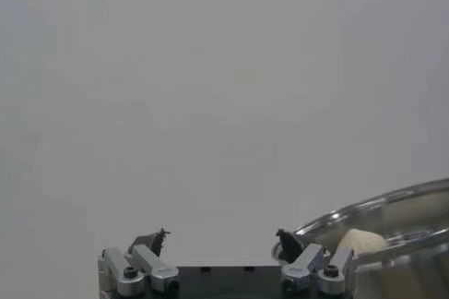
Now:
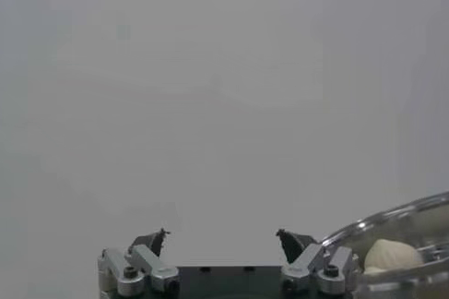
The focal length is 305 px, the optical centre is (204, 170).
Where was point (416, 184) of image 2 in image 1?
[389, 179]
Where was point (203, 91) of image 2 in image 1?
[185, 82]
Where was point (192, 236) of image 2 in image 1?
[171, 226]
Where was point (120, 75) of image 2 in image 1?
[101, 61]
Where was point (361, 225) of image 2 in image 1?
[335, 216]
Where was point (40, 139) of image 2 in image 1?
[16, 124]
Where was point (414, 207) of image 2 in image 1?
[384, 199]
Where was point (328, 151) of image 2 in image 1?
[307, 145]
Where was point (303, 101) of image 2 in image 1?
[284, 96]
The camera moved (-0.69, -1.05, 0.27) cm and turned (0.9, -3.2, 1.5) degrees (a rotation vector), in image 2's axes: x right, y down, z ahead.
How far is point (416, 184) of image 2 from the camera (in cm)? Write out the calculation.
In image 1: (389, 179)
Lens distortion: small
With the camera's turn undone = (389, 179) rotated by (-0.9, 3.2, -1.5) degrees = (413, 179)
Parallax in y = 179 − 184 = -5 px, too small to triangulate
Depth by eye ≈ 76.1 cm
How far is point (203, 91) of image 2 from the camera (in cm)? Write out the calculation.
In image 1: (185, 82)
Lens distortion: small
With the camera's turn undone = (185, 82) rotated by (-0.9, 3.2, -1.5) degrees = (200, 88)
Parallax in x = 200 − 203 = -3 px, too small to triangulate
Depth by eye ≈ 76.1 cm
